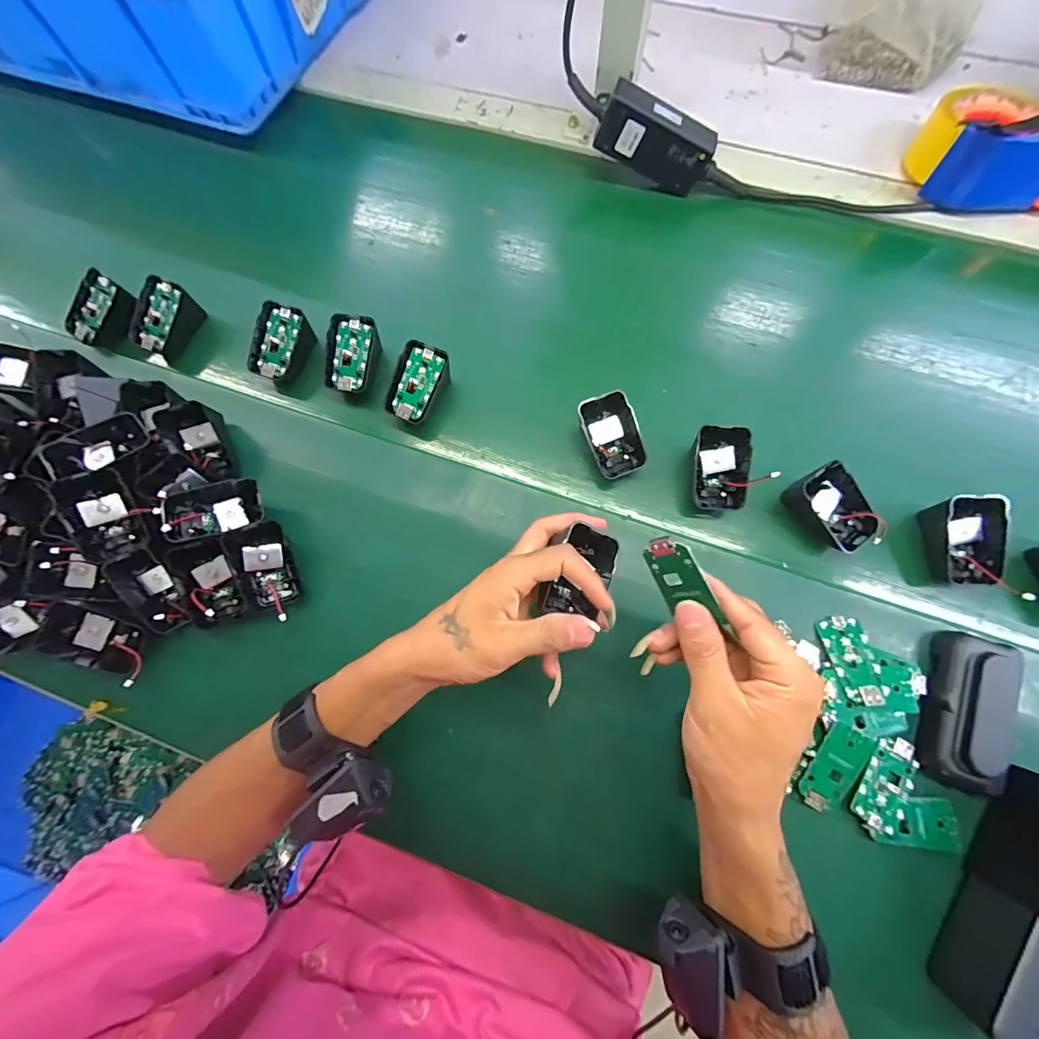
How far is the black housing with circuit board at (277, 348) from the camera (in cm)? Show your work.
Edge pixels: (295, 307), (266, 378)
Actual size ~ 7.4 cm
Size in the image = sqrt((295 - 266)**2 + (378 - 307)**2) = 77 px
Focal length ~ 440 px
Depth = focal length * actual size / size in the image = 440 * 7.4 / 77 = 42.3 cm
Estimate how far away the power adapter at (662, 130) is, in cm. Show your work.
Edge pixels: (604, 107), (707, 170)
Actual size ~ 12.2 cm
Size in the image = sqrt((707 - 604)**2 + (170 - 107)**2) = 121 px
Depth = focal length * actual size / size in the image = 440 * 12.2 / 121 = 44.4 cm
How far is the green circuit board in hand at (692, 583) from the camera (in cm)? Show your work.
Edge pixels: (672, 540), (726, 638)
Actual size ~ 6.6 cm
Size in the image = sqrt((726 - 672)**2 + (638 - 540)**2) = 112 px
Depth = focal length * actual size / size in the image = 440 * 6.6 / 112 = 25.9 cm
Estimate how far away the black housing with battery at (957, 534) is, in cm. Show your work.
Edge pixels: (915, 519), (1010, 519)
Actual size ~ 7.4 cm
Size in the image = 1010 - 915 = 95 px
Depth = focal length * actual size / size in the image = 440 * 7.4 / 95 = 34.3 cm
